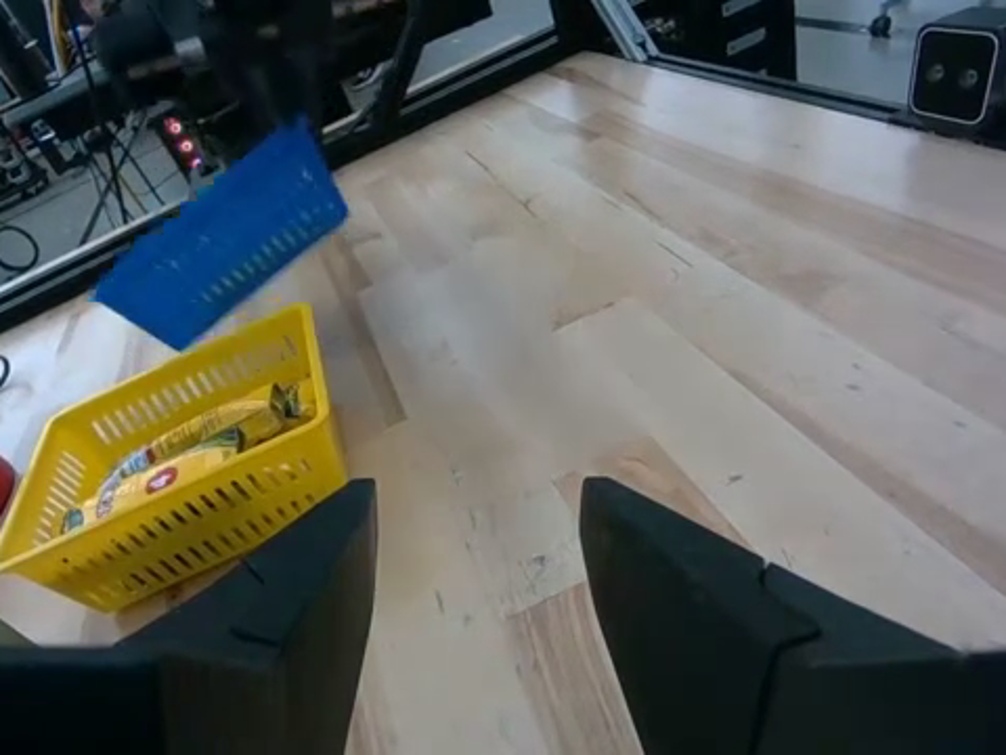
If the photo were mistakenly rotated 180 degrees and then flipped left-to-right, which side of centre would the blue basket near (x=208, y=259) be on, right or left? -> left
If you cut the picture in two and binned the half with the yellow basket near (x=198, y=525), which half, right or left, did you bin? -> left
